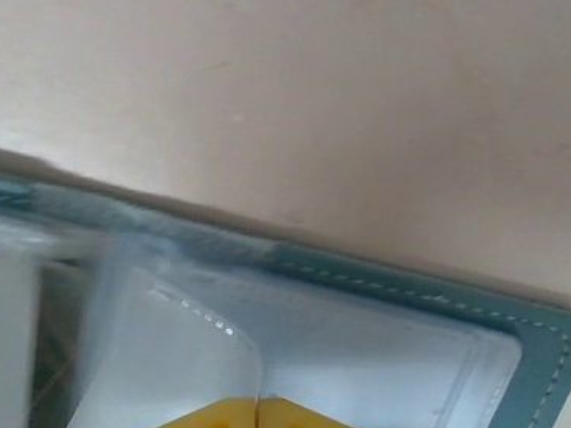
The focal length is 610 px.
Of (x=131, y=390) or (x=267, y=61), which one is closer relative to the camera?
(x=267, y=61)

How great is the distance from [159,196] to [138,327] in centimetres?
2.6

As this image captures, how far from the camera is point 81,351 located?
0.363 ft

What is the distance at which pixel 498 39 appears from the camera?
9.3cm

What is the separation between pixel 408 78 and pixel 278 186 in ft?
0.09

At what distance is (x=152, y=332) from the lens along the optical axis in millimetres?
112

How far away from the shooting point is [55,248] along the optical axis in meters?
0.10

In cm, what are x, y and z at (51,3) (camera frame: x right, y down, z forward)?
(-3.7, -3.3, 9.3)

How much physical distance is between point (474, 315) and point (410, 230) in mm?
19

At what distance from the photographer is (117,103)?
3.89 inches

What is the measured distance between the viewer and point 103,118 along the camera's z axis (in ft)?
0.33

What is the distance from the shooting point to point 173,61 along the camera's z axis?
96mm

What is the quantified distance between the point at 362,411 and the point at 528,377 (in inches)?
1.19

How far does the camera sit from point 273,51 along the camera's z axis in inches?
3.74

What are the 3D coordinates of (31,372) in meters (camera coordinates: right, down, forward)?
(-0.047, 0.029, 0.110)

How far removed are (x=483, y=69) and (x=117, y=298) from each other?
7.3 cm

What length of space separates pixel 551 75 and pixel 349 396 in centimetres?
6.4

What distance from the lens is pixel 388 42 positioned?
9.4 centimetres

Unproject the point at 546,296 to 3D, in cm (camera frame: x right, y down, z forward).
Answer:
(4.6, 1.5, 11.0)
